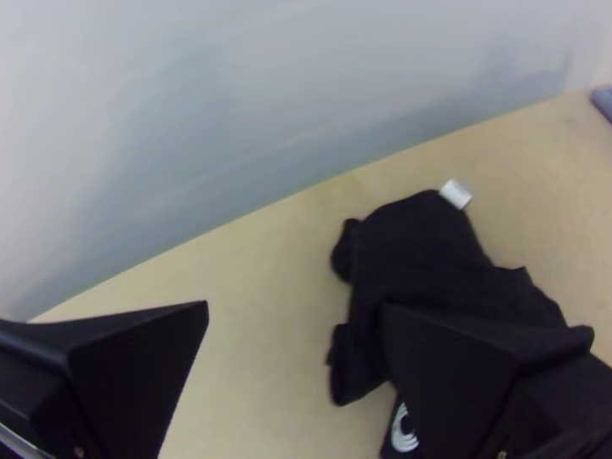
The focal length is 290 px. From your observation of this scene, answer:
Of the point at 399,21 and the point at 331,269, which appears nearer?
the point at 331,269

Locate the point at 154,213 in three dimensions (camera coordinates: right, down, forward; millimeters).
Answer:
(-195, -21, 342)

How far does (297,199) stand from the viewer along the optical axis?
0.23 metres

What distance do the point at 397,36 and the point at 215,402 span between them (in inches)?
14.93

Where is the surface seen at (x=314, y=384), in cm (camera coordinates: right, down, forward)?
(0.6, 9.3, 15.9)

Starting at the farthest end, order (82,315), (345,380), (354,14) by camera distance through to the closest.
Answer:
(354,14), (82,315), (345,380)

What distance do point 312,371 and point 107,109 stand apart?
0.928 feet

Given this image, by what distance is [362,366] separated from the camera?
118 mm

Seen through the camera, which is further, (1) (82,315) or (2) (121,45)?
(1) (82,315)

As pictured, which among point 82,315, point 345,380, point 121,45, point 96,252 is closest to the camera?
point 345,380

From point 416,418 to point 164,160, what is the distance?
319 millimetres

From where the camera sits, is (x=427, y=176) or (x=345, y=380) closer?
(x=345, y=380)

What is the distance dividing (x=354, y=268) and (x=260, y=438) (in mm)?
122

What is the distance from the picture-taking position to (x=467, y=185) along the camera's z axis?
20.6cm

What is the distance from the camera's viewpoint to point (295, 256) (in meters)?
0.20

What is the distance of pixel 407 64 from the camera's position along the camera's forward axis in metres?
0.30

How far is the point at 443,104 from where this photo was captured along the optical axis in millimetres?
370

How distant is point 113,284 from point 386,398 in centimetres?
23.9

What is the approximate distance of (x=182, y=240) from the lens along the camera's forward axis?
0.40m

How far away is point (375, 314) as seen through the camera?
11.3 cm

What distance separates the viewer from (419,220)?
14.1 centimetres

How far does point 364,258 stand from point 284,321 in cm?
8.0

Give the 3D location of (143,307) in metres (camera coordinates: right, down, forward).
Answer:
(-0.130, 0.063, 0.204)
